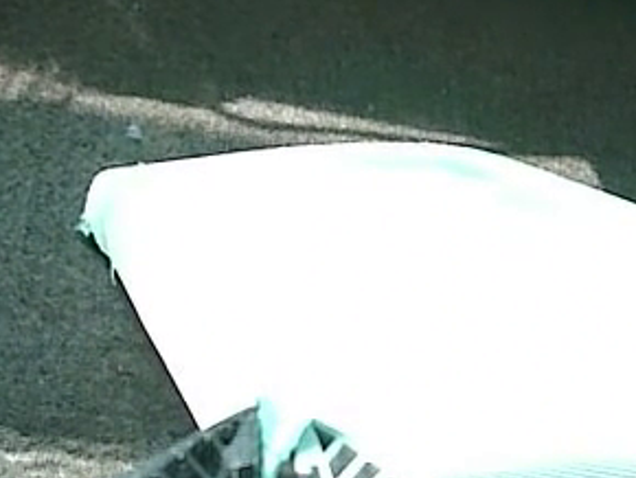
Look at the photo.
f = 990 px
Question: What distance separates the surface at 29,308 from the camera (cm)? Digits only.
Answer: 26.8

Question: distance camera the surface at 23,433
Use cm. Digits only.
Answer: 26.3

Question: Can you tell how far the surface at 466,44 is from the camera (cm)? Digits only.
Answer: 29.1

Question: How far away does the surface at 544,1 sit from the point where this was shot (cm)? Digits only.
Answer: 29.6

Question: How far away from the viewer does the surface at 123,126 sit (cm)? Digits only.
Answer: 27.9

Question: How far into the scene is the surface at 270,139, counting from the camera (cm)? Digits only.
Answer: 28.3

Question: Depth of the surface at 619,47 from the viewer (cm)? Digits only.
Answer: 29.5

